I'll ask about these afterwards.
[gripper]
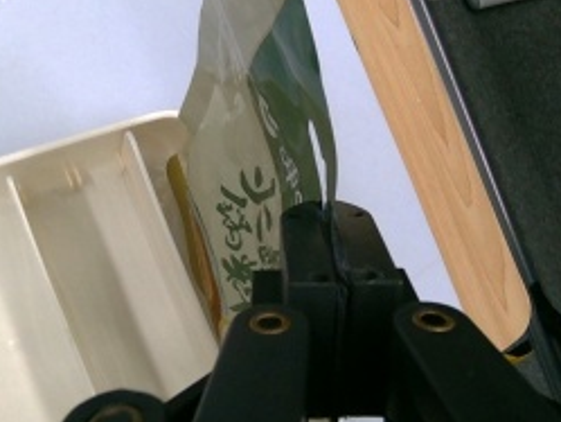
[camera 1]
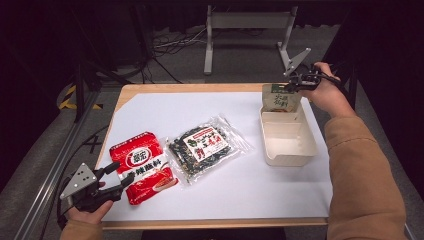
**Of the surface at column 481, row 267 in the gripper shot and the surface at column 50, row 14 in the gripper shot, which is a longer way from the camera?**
I think the surface at column 481, row 267 in the gripper shot.

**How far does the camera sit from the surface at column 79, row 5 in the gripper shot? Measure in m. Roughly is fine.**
0.26m or so.

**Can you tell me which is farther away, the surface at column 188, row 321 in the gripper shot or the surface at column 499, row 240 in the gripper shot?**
The surface at column 499, row 240 in the gripper shot.

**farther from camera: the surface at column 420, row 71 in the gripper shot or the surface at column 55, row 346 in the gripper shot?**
Farther: the surface at column 420, row 71 in the gripper shot

